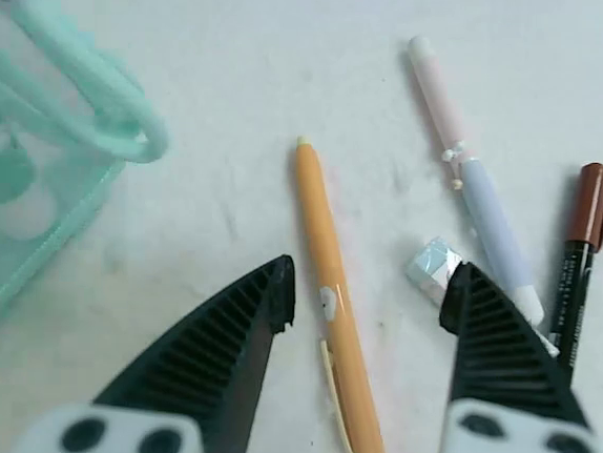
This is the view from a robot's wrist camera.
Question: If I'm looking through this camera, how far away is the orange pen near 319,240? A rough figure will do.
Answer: The depth is 20 centimeters.

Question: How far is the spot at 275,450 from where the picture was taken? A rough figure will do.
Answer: Approximately 17 centimeters.

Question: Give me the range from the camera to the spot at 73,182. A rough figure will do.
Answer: About 21 centimeters from the camera.

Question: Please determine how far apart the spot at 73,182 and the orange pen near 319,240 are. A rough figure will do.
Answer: I'd say 11 centimeters.

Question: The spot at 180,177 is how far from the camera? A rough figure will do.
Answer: Around 21 centimeters.

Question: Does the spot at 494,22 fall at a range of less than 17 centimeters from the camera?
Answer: nope

